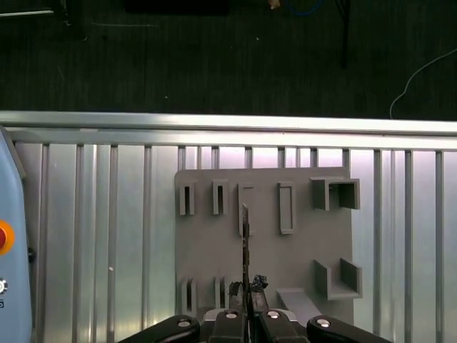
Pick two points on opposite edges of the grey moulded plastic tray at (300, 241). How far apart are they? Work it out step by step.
Real size ≈ 20.5 cm
Edges: (176, 246), (351, 245)
Apparent size = √((351 - 176)² + (246 - 245)²) = 175 px
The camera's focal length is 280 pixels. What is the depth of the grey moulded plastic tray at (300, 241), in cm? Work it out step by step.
Distance from the camera = focal length · real size / apparent size = 280 · 20.5 / 175 = 32.8 cm
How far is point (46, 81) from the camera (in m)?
1.119
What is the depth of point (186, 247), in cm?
32.6
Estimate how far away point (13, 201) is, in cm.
28.9
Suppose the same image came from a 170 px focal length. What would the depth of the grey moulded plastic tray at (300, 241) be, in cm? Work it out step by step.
Distance from the camera = focal length · real size / apparent size = 170 · 20.5 / 175 = 19.9 cm
